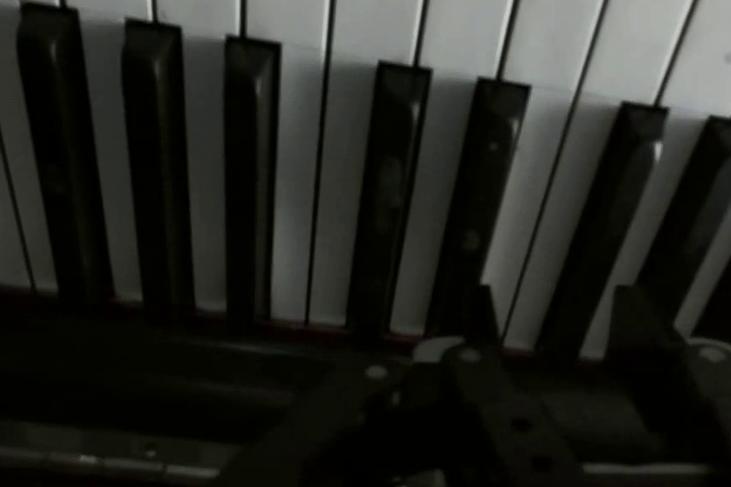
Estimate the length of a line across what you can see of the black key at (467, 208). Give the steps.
True size ≈ 1.5 cm
Edges: (449, 204), (497, 215)
Size in pixels = √((497 − 449)² + (215 − 204)²) = 49 px
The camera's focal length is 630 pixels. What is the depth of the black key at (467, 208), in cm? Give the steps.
Depth = focal length × true size / size in pixels = 630 × 1.5 / 49 = 19.3 cm
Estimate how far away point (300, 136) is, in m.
0.182
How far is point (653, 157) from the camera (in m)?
0.172
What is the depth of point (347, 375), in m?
0.118
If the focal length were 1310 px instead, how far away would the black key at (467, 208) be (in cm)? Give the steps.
Depth = focal length × true size / size in pixels = 1310 × 1.5 / 49 = 40.1 cm
